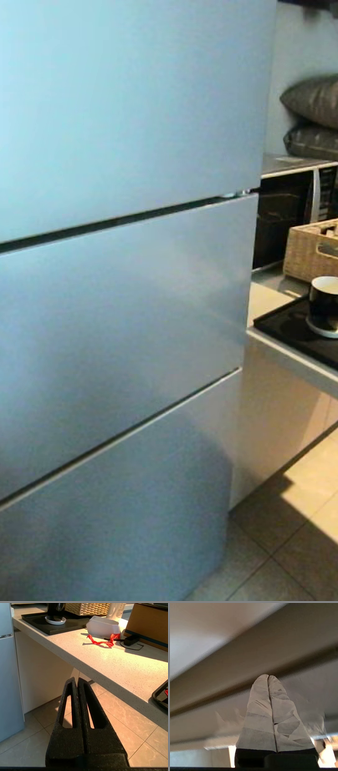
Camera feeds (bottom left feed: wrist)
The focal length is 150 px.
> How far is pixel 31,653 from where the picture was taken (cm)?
89.3
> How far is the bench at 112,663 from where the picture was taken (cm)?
51.3
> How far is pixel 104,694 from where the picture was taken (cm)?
162.8
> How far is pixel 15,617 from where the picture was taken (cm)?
68.9
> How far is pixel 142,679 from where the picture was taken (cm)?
47.0
